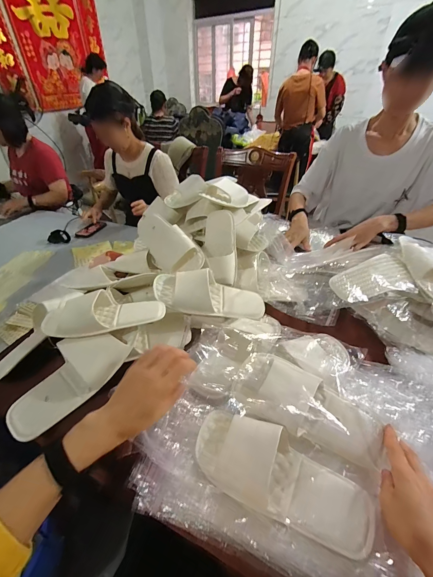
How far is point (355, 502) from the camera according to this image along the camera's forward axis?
33.8cm

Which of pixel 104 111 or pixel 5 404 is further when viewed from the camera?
pixel 104 111

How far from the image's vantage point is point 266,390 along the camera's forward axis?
0.404 metres

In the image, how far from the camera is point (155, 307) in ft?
1.799

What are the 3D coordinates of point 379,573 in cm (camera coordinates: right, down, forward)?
(17.6, 30.8, 29.0)

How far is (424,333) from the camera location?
57.8 cm

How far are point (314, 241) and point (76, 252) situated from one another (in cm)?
94.3

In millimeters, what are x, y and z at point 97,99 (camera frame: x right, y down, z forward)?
(-486, -764, 1101)

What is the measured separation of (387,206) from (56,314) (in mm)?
1123

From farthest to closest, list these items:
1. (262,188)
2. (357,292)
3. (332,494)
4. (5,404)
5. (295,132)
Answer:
(295,132) → (262,188) → (357,292) → (5,404) → (332,494)

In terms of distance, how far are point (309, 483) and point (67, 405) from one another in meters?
0.399

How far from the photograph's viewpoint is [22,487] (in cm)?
29.1

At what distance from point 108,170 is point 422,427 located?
62.22 inches

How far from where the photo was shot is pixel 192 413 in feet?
1.450

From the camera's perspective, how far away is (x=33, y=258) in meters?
1.076

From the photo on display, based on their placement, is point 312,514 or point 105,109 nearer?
point 312,514

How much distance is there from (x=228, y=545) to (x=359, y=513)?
164 millimetres

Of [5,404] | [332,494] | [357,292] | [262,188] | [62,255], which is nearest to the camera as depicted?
[332,494]

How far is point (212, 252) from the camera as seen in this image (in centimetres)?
72.0

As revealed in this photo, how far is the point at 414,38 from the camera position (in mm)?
768

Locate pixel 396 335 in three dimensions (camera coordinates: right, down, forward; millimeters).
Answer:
(377, 99, 579)

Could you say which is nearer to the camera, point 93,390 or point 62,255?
point 93,390

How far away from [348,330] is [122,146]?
1.243 m
